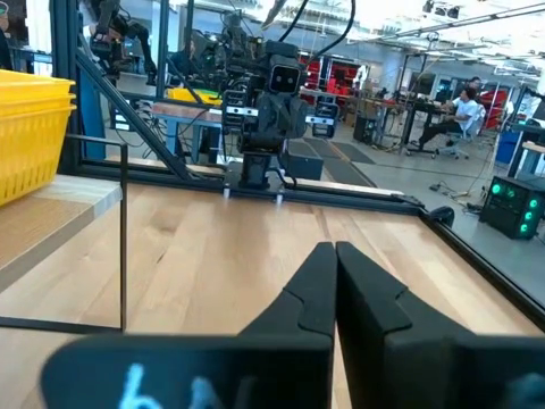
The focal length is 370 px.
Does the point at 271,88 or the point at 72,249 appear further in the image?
the point at 271,88

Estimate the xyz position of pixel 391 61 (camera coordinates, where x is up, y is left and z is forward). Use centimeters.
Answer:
(206.7, -172.5, 513.0)

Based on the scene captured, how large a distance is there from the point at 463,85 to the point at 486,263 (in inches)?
204.52

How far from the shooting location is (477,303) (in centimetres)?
47.3

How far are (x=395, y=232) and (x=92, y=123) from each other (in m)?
0.687

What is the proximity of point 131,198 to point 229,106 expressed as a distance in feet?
0.790

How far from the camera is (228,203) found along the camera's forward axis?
0.714 metres

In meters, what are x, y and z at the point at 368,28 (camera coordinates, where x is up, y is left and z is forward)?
(2.407, -1.321, 4.861)

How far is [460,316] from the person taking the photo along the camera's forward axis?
0.438 m

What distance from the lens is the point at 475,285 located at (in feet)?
1.714

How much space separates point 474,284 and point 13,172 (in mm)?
565

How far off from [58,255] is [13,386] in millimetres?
204

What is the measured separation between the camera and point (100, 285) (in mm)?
404

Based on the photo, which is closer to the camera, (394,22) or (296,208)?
(296,208)

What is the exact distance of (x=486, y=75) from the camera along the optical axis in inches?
189.61

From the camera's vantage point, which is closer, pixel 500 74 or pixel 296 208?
pixel 296 208

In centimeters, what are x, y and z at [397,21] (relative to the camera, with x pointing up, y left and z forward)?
(247.1, -169.4, 474.1)

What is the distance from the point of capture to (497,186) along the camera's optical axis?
12.444 feet

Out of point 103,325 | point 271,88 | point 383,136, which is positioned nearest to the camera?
point 103,325

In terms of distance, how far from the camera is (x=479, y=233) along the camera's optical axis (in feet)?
11.421

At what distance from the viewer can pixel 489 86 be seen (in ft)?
15.927

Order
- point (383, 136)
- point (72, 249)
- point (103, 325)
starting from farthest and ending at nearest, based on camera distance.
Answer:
point (383, 136) > point (72, 249) > point (103, 325)

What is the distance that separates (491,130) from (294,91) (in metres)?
5.655
